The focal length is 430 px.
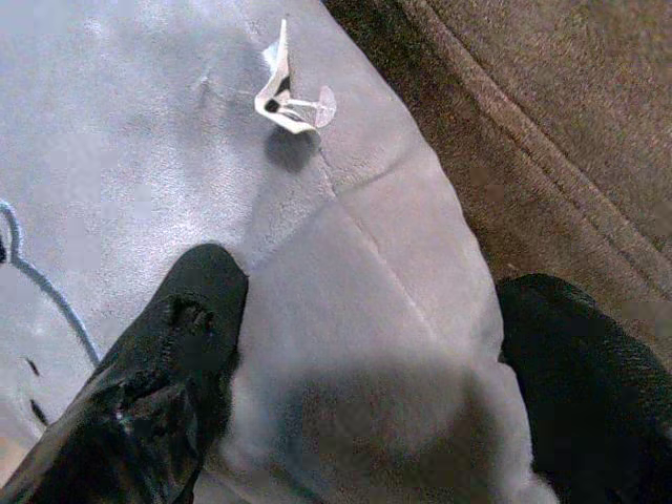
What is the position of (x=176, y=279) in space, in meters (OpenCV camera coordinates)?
(-0.033, 0.006, 0.087)

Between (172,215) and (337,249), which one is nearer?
(337,249)

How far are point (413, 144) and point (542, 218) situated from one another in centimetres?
4.0

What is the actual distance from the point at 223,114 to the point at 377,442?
74 mm

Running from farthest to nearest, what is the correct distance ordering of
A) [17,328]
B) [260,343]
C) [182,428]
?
[17,328] > [260,343] > [182,428]

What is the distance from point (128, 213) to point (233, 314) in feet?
0.136

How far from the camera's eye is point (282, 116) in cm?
8.3

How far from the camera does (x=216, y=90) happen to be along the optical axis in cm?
9.3

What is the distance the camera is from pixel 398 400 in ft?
0.239

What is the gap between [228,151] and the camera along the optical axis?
0.097 m

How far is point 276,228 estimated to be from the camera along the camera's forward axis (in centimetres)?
8.8

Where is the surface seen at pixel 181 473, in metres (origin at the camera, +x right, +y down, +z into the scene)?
(-0.023, 0.033, 0.062)

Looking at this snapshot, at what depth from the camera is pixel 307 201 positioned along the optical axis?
0.271 feet

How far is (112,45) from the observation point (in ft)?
0.327

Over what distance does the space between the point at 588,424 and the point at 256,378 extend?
0.057 metres

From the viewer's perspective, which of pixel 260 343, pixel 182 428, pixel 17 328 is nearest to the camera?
pixel 182 428

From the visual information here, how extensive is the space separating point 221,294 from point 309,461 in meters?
0.035

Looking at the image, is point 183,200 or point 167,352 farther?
point 183,200

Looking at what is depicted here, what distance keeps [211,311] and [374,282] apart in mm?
30

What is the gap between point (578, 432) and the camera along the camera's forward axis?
68 mm

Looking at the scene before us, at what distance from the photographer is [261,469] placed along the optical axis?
3.24 inches

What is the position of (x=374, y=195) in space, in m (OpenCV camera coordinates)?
(0.007, -0.010, 0.080)

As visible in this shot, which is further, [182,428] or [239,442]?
[239,442]
